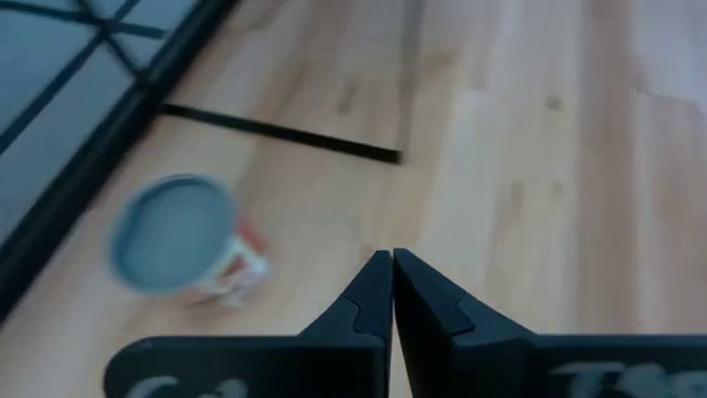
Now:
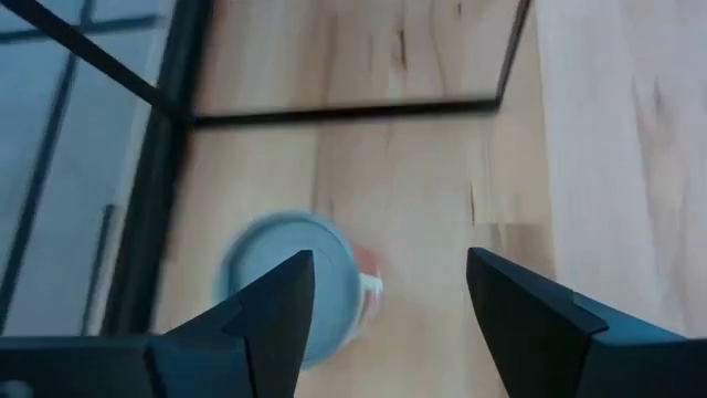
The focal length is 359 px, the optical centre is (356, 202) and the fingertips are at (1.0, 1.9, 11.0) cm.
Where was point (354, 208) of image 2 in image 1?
[264, 204]
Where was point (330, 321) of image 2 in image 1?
[189, 265]
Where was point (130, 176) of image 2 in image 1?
[89, 132]
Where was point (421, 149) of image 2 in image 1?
[334, 175]
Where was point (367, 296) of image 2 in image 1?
[236, 262]
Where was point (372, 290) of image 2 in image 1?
[248, 263]
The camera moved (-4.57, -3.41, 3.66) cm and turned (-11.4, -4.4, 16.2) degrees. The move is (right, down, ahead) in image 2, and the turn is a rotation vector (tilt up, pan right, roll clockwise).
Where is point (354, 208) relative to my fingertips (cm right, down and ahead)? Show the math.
In image 1: (264, 204)
Lens distortion: small
With the camera's turn undone = (264, 204) rotated by (11.4, 4.4, -16.2) degrees = (286, 155)
Disparity in x = 286 - 354 = -68 px
Pixels from centre = 286 - 356 = -70 px
Depth = (focal length × move right - pixels from centre × move ahead) / disparity = (359 × (-4.57) - (-70) × 3.66) / (-68) = (-1640.63 - (-256.2)) / (-68) = -1384.43 / (-68) = 20.4 cm
Right of the camera = (x - centre x) × depth / focal length = (354 - 356) × 20.4 / 359 = -0.1 cm
Down from the camera = (y - centre y) × depth / focal length = (208 - 202) × 20.4 / 359 = 0.3 cm
Offset = (right, down, depth) - fingertips = (-0.1, 0.3, 20.4) - (1.0, 1.9, 11.0) = (-1.1, -1.6, 9.4) cm
Would closing now pinch that exact spot? no
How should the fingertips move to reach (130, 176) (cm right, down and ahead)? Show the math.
In image 1: (89, 132)
Lens distortion: small
With the camera's turn undone = (89, 132) rotated by (11.4, 4.4, -16.2) degrees = (102, 135)
Disparity in y = 135 - 176 = -41 px
Pixels from centre = 135 - 202 = -67 px
Depth = (focal length × move down - pixels from centre × move ahead) / disparity = (359 × (-3.41) - (-67) × 3.66) / (-41) = (-1224.19 - (-245.22)) / (-41) = -978.97 / (-41) = 23.9 cm
Right of the camera = (x - centre x) × depth / focal length = (130 - 356) × 23.9 / 359 = -15.0 cm
Down from the camera = (y - centre y) × depth / focal length = (176 - 202) × 23.9 / 359 = -1.7 cm
Offset = (right, down, depth) - fingertips = (-15.0, -1.7, 23.9) - (1.0, 1.9, 11.0) = (-16.0, -3.6, 12.9) cm
Would closing now pinch that exact spot? no
